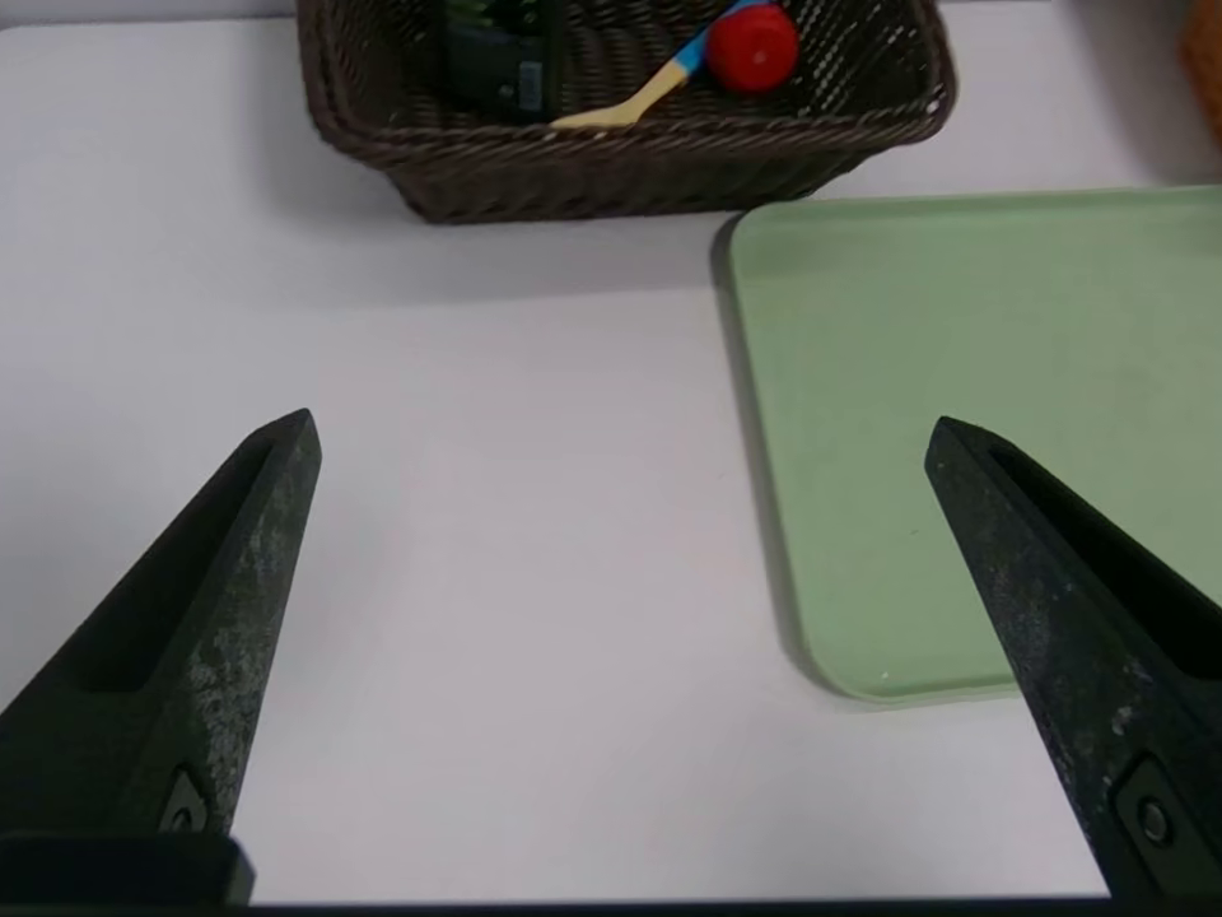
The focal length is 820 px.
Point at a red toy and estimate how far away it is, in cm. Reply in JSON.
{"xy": [751, 52], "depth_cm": 45.4}
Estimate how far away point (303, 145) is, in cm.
47.3
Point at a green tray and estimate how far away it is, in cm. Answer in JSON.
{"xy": [1137, 326], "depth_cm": 44.6}
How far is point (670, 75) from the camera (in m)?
0.47
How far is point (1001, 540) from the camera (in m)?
0.10
